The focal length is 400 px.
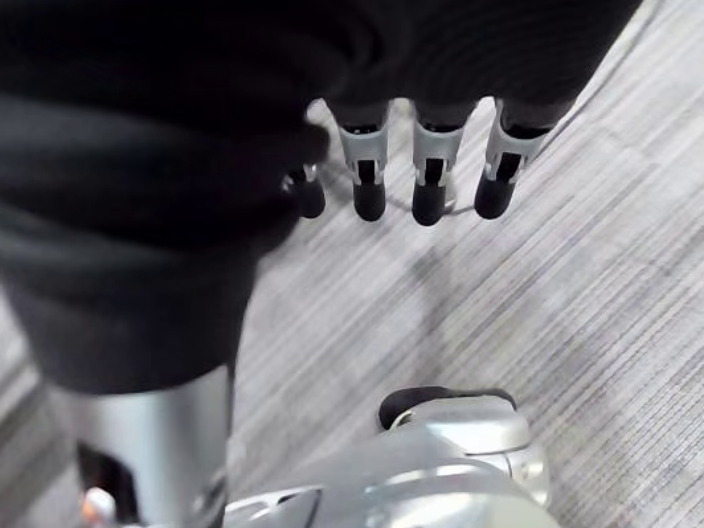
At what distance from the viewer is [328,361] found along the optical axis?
61.0 cm

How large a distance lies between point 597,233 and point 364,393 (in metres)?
0.414

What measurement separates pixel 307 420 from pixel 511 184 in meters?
0.525

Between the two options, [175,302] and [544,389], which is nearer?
[175,302]

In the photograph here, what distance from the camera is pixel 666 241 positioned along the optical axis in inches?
21.78

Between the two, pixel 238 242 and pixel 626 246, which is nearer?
pixel 238 242

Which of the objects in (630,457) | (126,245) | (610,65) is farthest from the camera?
(610,65)

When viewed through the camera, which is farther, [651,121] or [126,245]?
[651,121]

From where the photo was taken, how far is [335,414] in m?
0.585

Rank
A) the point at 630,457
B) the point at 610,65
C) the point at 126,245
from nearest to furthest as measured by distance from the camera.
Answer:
the point at 126,245 → the point at 630,457 → the point at 610,65

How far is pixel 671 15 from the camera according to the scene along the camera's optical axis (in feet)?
2.145

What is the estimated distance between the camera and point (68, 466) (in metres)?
0.673

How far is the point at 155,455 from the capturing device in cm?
7.4

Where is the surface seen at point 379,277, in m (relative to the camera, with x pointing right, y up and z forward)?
(0.044, -0.022, 0.640)

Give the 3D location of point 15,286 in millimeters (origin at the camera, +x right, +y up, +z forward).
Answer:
(-48, -3, 58)

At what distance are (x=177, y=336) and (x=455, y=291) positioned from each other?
1.876 feet

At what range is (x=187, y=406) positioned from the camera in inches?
2.81

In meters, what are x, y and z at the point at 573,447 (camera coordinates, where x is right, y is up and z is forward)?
(0.291, -0.241, 0.506)

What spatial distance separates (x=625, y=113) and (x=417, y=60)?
71.4 centimetres

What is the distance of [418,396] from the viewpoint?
1.787ft

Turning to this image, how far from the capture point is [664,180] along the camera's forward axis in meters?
0.577

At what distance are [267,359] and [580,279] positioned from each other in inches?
19.04

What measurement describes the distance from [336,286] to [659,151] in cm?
52.9
